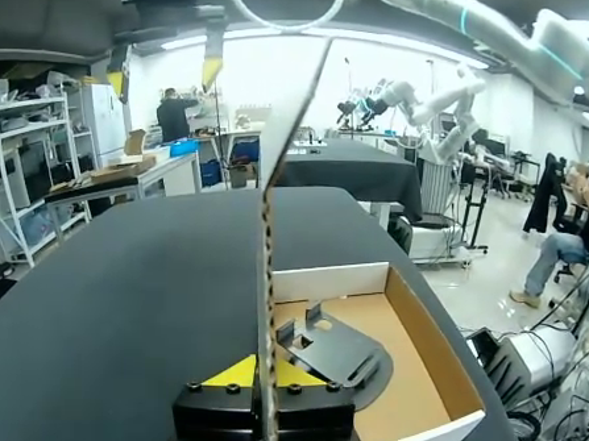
**What's the 3D distance the stand at pixel <332, 350> to point <214, 190>?**
3.717 m

**What's the depth to point <214, 190>?**
3.717 m

**what depth is the stand at pixel <332, 350> at**
0.217 m

**Point <369, 316> and point <361, 234>: how much farther off is the second one?**
0.195 m

**Not the pixel distance, the real one: how far is point <145, 102> from point <156, 165>?**
3.515 m

**how far is point <361, 234> from point <69, 245> in real life**
0.613 m

**Could you work out the distance between point <369, 316> and point <62, 254>?**
0.579 m

**Guess how far point <145, 102> is from the lens.**
4.011 m

